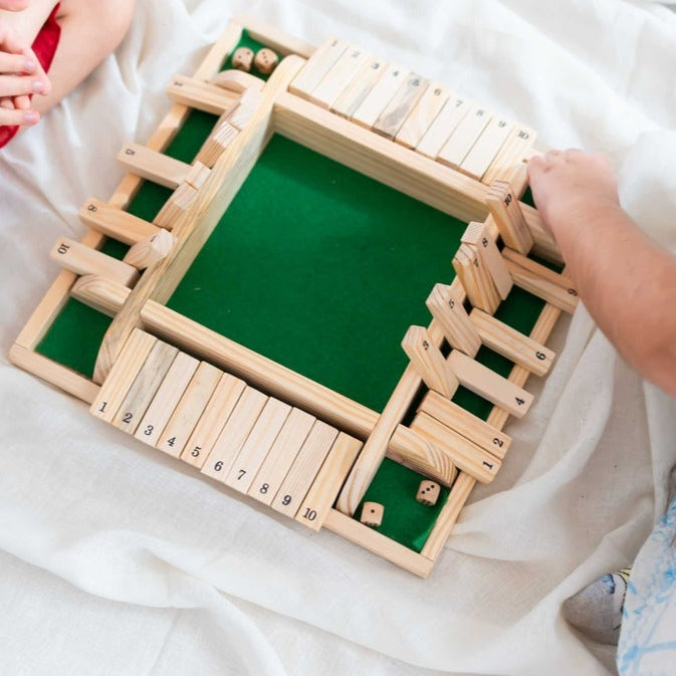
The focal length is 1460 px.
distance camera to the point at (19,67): 101.5 cm
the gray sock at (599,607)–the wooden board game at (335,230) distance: 34.2 cm
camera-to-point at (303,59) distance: 114.0 cm
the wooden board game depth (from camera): 110.9 cm
